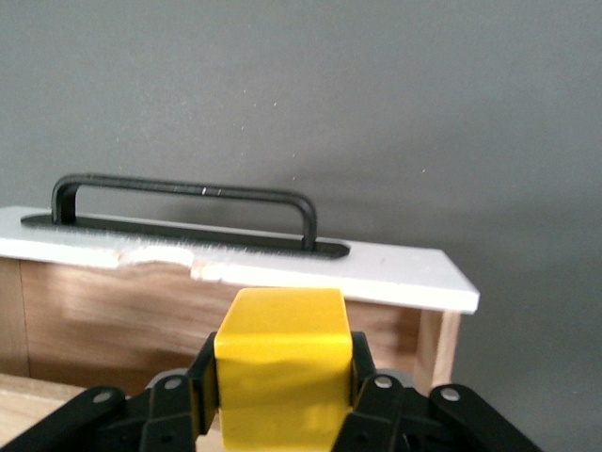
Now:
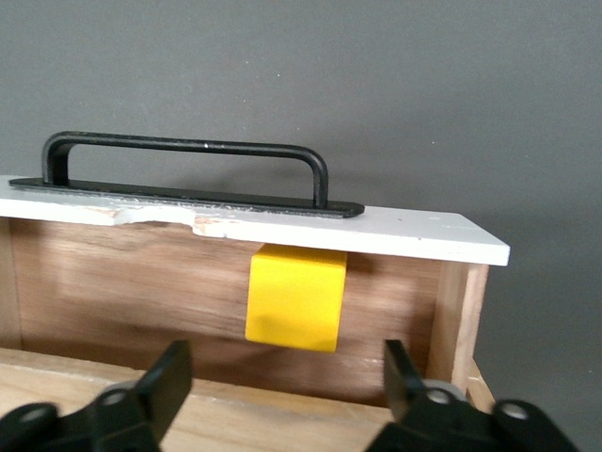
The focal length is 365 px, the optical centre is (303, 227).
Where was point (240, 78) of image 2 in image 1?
[238, 106]
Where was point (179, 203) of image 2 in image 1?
[179, 243]
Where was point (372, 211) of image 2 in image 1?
[357, 250]
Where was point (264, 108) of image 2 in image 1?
[261, 135]
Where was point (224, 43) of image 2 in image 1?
[223, 73]
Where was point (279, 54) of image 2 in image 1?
[276, 84]
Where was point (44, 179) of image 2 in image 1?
[53, 217]
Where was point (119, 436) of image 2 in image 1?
on the gripper
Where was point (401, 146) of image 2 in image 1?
[393, 173]
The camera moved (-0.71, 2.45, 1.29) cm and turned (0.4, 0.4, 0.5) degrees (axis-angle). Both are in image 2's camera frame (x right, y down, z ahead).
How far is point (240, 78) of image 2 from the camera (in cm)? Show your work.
Match in image 1: (238, 106)
Lens distortion: small
Corrected for the turn = (238, 106) rotated by (-0.4, -0.4, -0.5) degrees = (234, 109)
Parallax in y = 109 - 78 = 31 px
Pixels from centre = 109 - 227 = -118 px
Depth = (focal length × move down - pixels from centre × move ahead) / parallax = (365 × 2.45 - (-118) × 1.29) / 31 = (894.25 - (-152.22)) / 31 = 1046.47 / 31 = 33.8 cm
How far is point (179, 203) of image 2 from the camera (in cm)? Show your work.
Match in image 1: (179, 243)
Lens distortion: small
Corrected for the turn = (179, 243) rotated by (-0.4, -0.4, -0.5) degrees = (176, 247)
Parallax in y = 247 - 203 = 44 px
Pixels from centre = 247 - 227 = 20 px
Depth = (focal length × move down - pixels from centre × move ahead) / parallax = (365 × 2.45 - 20 × 1.29) / 44 = (894.25 - 25.8) / 44 = 868.45 / 44 = 19.7 cm
